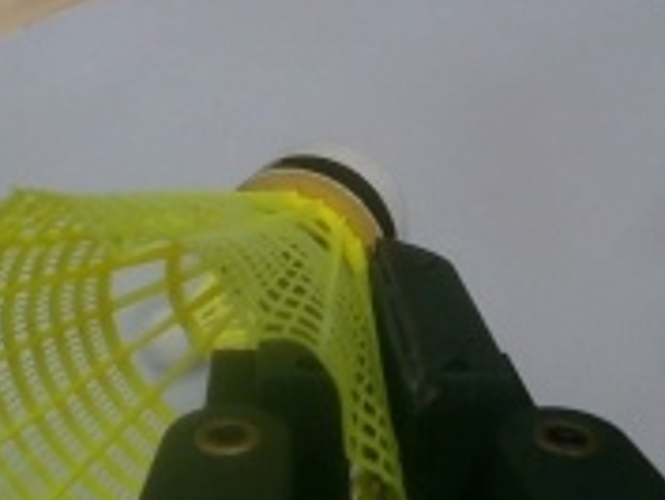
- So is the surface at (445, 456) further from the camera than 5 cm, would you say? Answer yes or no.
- yes
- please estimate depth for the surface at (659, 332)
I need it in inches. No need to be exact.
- Its depth is about 18 in.
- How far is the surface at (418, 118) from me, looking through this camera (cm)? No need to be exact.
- I'd say 48 cm.
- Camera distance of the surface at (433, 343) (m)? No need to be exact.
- That's 0.09 m.
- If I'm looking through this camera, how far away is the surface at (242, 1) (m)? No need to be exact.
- Around 0.48 m.
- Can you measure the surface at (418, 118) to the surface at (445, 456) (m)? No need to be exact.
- It's about 0.41 m.
